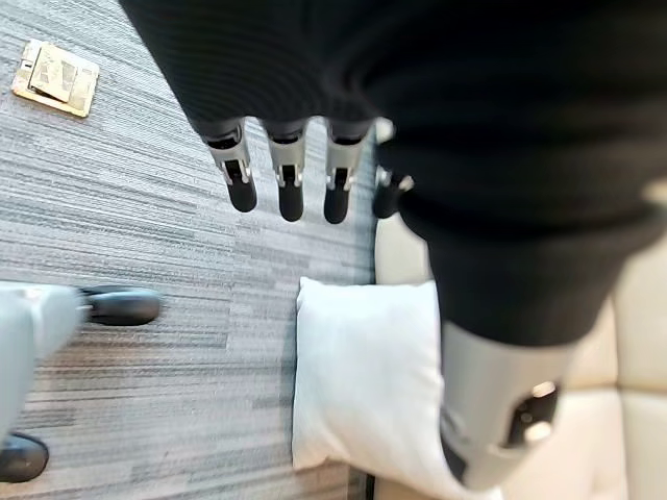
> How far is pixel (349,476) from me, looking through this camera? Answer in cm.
About 78.0cm.
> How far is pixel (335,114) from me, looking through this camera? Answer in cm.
About 8.6cm.
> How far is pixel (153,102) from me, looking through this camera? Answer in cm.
About 60.2cm.
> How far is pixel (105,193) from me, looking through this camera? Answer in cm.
About 54.7cm.
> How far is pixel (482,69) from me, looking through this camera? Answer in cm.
About 4.5cm.
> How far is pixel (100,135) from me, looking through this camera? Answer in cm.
About 55.0cm.
